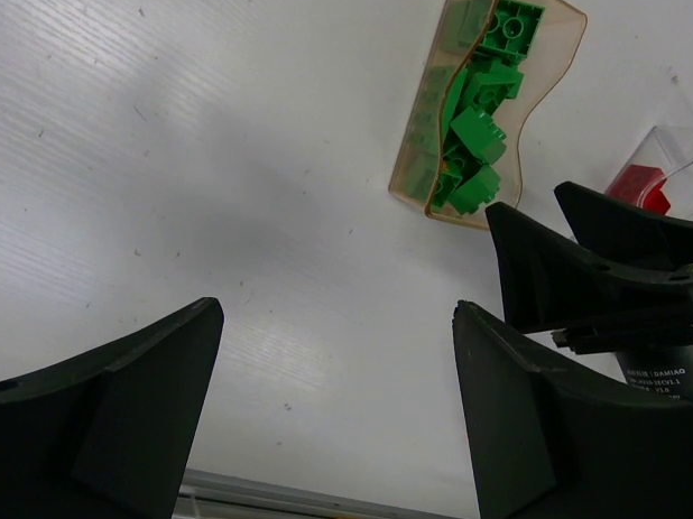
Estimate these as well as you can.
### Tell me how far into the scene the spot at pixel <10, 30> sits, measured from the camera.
236 millimetres, roughly.

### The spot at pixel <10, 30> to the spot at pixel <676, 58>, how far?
Straight line: 549 millimetres.

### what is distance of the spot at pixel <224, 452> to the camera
388 millimetres or so.

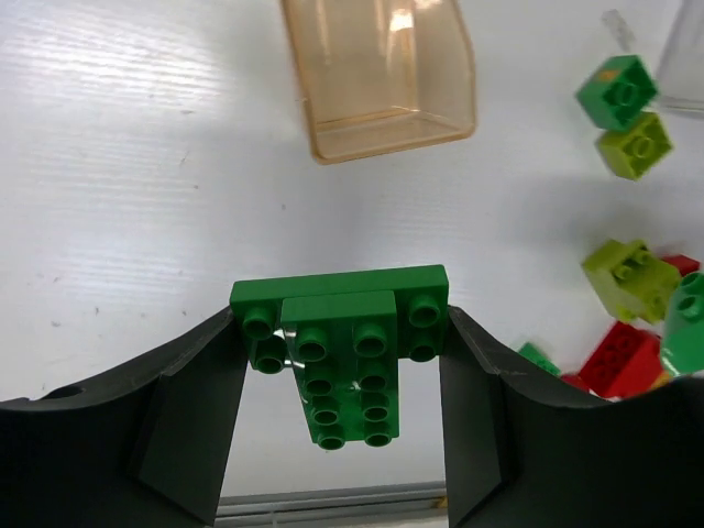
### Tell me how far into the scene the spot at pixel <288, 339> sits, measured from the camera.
120 millimetres, roughly.

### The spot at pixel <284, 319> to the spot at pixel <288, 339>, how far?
Straight line: 6 millimetres.

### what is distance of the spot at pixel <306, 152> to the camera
256 millimetres or so.

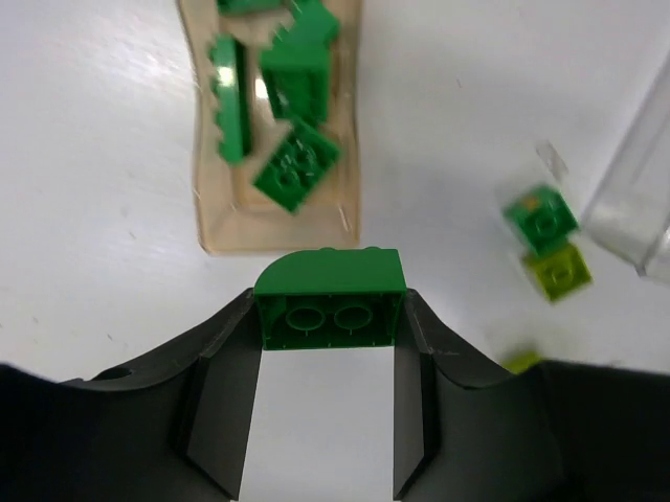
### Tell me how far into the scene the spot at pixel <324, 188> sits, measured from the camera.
262 millimetres, roughly.

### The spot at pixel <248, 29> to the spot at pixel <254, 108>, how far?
Straight line: 42 millimetres.

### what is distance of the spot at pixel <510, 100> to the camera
249 millimetres or so.

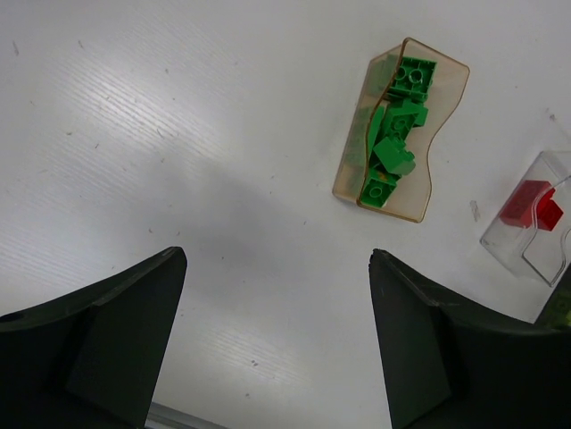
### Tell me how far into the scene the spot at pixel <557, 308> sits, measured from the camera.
517 millimetres, roughly.

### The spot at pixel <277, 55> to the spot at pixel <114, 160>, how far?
Straight line: 184 millimetres.

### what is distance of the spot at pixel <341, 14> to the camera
355 millimetres or so.

